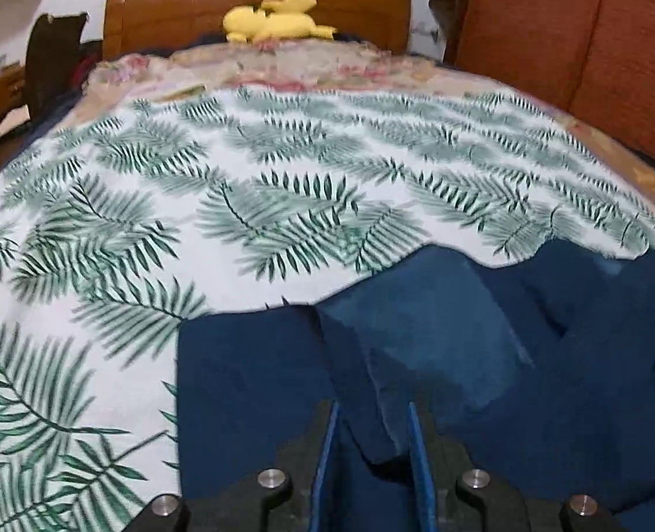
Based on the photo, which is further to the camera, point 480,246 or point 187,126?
point 187,126

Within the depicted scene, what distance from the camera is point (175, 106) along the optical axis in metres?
0.585

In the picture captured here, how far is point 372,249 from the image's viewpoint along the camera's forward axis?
0.906 ft

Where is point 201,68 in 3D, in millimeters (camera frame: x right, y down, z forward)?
(-442, -677, 1032)

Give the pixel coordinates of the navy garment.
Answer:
(525, 374)

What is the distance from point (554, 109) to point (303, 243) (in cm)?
79.8

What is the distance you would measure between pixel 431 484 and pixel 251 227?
25.5cm

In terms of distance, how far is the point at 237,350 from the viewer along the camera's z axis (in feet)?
0.559

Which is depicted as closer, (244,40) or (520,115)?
(520,115)

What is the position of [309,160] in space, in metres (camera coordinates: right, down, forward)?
(-0.023, -0.124, 0.407)

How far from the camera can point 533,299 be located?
0.217m

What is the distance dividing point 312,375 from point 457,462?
0.088 metres

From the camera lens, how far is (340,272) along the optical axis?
0.827ft

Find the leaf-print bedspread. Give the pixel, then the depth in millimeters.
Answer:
(159, 234), 278 millimeters

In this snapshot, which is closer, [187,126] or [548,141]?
[187,126]

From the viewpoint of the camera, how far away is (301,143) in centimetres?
45.1

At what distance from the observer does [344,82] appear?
856 mm

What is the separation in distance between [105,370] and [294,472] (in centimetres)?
15.5

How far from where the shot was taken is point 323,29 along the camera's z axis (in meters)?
1.271
